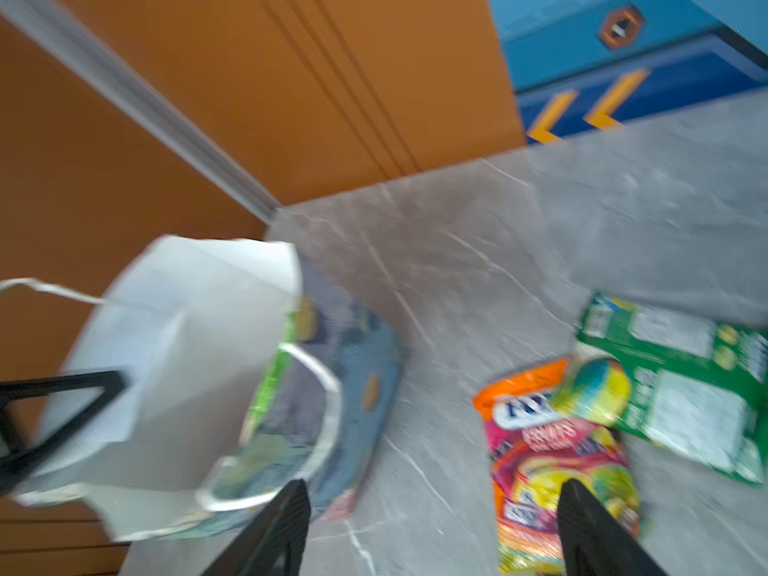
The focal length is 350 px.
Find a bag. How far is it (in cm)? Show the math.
Pixel: (671, 376)
Edge pixels: (655, 443), (702, 318)
Apparent size = sqrt((702 - 655)^2 + (443 - 318)^2) = 134 px
Real size ≈ 11.9 cm
Depth = focal length * real size / apparent size = 350 * 11.9 / 134 = 31.1 cm
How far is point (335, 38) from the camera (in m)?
0.489
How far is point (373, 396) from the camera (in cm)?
35.7
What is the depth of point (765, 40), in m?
0.398
